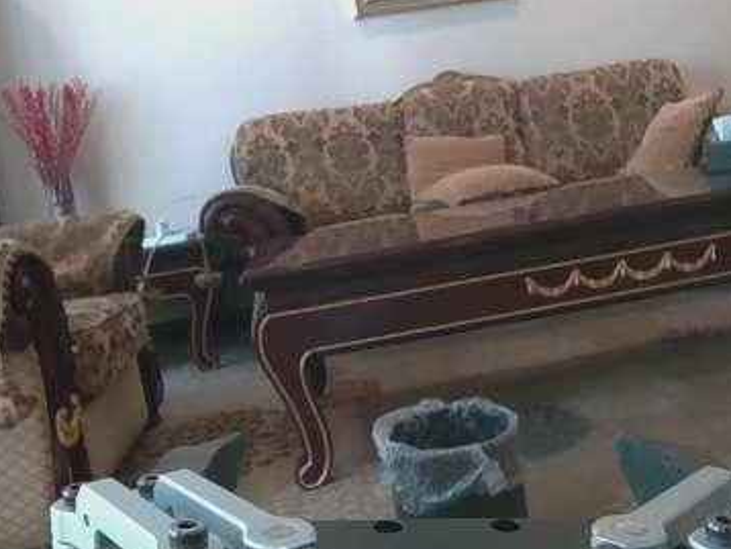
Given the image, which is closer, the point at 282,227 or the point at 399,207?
the point at 282,227

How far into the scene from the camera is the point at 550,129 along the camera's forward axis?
3.62 m

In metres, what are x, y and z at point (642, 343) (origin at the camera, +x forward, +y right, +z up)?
(2.539, 0.882, -0.221)

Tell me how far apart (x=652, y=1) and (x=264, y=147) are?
205.5 cm

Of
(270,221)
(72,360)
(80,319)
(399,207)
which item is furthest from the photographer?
(399,207)

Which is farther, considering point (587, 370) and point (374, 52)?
point (374, 52)

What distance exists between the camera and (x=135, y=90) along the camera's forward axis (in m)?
3.80

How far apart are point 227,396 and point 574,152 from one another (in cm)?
192.3

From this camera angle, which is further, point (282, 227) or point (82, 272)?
point (282, 227)

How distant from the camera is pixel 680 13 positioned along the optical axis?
12.885 ft

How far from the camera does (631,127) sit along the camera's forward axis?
11.878 ft

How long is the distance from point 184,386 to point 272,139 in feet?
3.98

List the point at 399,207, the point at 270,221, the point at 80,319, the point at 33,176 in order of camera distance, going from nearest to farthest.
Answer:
the point at 80,319, the point at 270,221, the point at 399,207, the point at 33,176

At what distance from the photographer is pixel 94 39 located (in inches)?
148.13

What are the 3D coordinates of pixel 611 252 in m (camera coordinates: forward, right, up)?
(1.827, 0.564, 0.052)

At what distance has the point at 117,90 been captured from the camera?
149.50 inches

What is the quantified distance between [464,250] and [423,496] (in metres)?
0.69

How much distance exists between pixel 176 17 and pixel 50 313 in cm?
247.4

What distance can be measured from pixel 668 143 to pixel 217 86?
206.1 cm

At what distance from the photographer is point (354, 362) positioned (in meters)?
2.77

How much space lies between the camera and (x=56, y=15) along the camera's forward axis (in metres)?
3.74

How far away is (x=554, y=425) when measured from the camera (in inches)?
77.60

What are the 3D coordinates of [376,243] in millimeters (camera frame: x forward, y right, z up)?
(1897, 27, 72)
